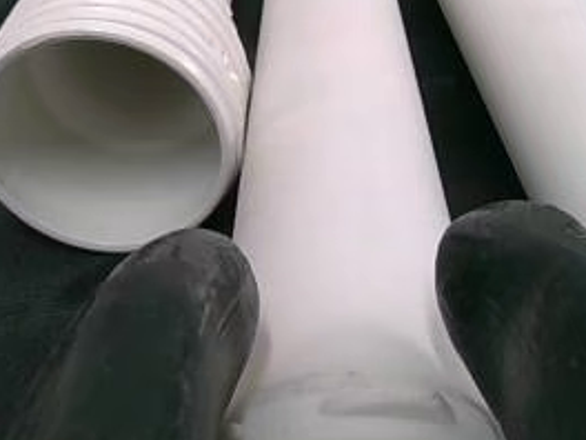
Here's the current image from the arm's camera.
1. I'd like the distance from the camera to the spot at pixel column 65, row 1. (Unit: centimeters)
14.4 cm
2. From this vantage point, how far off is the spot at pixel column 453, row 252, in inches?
3.9 in
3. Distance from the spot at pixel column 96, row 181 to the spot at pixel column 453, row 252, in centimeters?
9.1 cm
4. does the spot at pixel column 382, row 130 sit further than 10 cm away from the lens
Yes
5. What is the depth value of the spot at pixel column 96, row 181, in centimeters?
17.0 cm
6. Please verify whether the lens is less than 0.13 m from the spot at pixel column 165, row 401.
Yes
